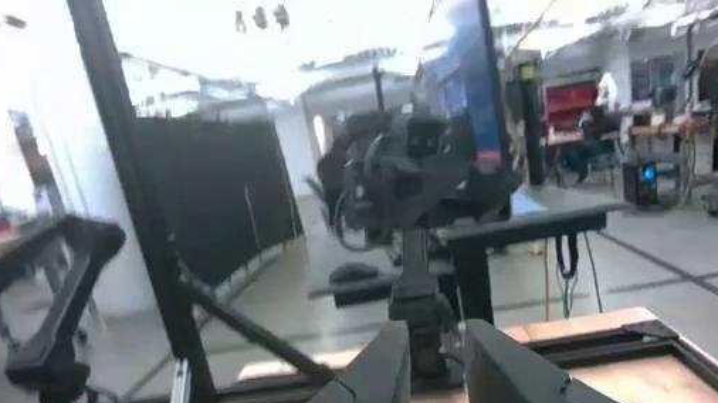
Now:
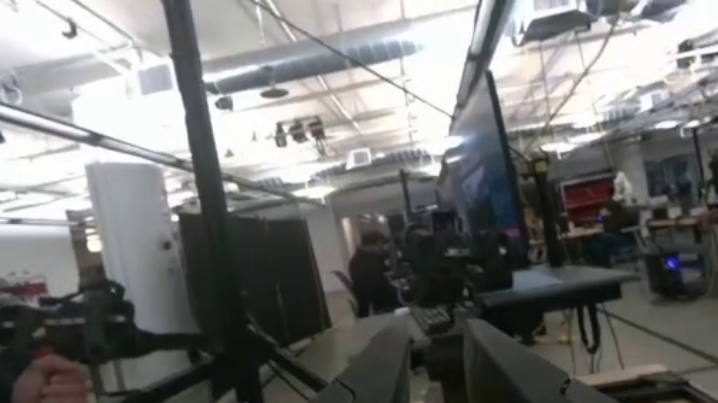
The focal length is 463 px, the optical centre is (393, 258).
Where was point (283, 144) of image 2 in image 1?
[244, 35]
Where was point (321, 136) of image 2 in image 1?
[286, 27]
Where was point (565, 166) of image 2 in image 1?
[549, 66]
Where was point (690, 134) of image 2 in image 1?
[683, 32]
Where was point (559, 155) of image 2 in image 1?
[544, 54]
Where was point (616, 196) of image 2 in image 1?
[599, 100]
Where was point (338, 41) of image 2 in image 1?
out of view
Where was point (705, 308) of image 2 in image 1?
[676, 219]
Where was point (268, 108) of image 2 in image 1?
out of view
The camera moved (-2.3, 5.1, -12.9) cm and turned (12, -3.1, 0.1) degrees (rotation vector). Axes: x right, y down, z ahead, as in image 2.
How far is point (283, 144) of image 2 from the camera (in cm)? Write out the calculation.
In image 1: (244, 35)
Lens distortion: small
With the camera's turn undone = (244, 35) rotated by (-12, 3.1, -0.1) degrees = (281, 148)
Shift in y = 148 − 144 = 4 px, too small to triangulate
Depth ≈ 511.3 cm
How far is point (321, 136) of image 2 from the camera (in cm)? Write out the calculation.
In image 1: (286, 27)
Lens distortion: small
With the camera's turn undone = (286, 27) rotated by (-12, 3.1, -0.1) degrees = (319, 140)
Shift in y = 140 − 136 = 4 px, too small to triangulate
Depth ≈ 512.7 cm
